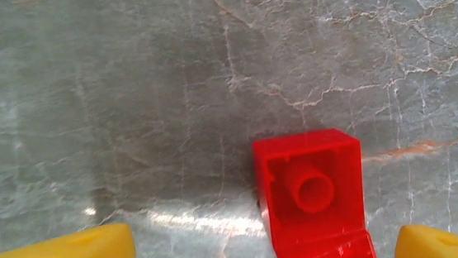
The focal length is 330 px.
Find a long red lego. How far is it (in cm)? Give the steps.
Pixel: (309, 172)
Opposite edges: (270, 235), (364, 218)
Size in the image = √((364 - 270)² + (235 - 218)²) = 96 px
Actual size ≈ 3.1 cm
Depth = focal length × actual size / size in the image = 330 × 3.1 / 96 = 10.7 cm
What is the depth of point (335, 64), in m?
0.12
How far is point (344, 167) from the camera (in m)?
0.10
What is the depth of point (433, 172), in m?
0.14
